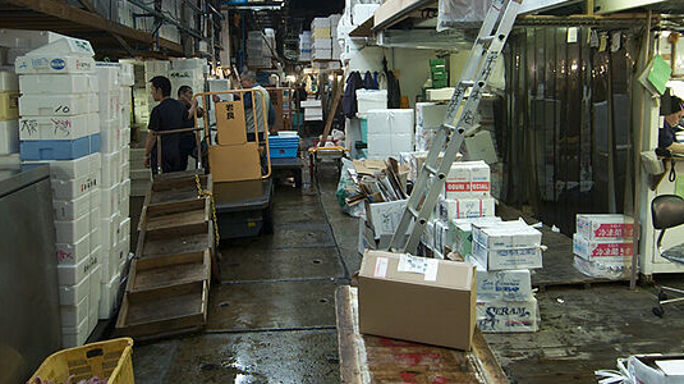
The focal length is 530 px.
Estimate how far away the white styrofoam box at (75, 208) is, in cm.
413.7
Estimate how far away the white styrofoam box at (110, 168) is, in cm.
506.6
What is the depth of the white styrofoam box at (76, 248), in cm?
416.8
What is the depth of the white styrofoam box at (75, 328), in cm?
424.6
